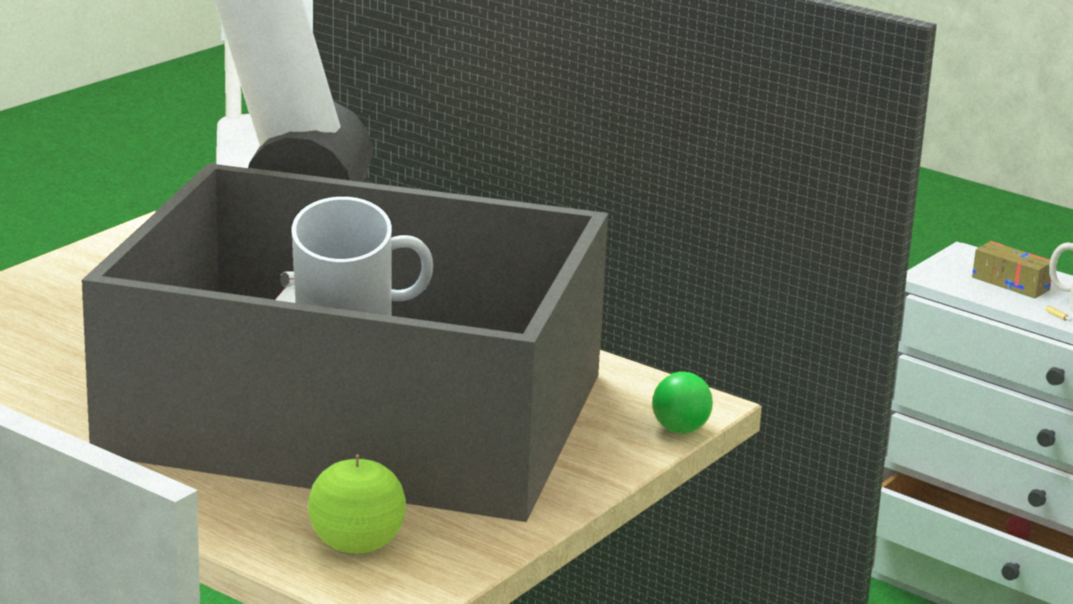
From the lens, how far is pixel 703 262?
2410mm

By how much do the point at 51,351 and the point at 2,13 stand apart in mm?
3431

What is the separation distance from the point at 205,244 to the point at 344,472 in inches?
16.90

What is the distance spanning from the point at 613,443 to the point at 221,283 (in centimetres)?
44.6

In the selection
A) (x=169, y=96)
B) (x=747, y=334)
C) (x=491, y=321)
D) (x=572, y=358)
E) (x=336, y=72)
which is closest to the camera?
(x=572, y=358)

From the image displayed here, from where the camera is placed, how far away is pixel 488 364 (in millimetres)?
1834

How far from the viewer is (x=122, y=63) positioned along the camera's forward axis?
575.8 cm

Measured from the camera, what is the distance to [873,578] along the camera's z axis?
141.80 inches

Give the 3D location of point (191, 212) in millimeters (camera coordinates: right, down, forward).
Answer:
(-328, -85, 2097)

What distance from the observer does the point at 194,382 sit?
190.8 centimetres

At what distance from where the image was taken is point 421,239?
83.69 inches

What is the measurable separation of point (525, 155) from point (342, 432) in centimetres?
69.6

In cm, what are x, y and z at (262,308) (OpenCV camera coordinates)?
(-23.1, 0.5, 186.3)

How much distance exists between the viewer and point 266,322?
1.87 metres

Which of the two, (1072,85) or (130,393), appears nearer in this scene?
(130,393)

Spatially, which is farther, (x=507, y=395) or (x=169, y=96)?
(x=169, y=96)

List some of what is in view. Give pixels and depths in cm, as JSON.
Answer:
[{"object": "mug", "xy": [347, 240], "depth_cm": 196.3}]

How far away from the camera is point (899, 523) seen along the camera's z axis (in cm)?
345.2
